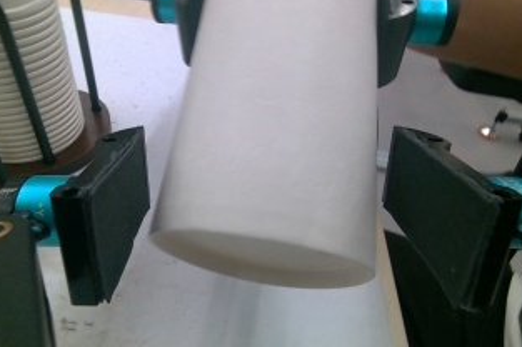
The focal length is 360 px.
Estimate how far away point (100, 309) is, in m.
0.186
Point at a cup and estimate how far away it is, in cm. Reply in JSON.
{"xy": [274, 114], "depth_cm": 9.5}
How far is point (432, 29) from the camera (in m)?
0.115
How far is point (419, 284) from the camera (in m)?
0.319
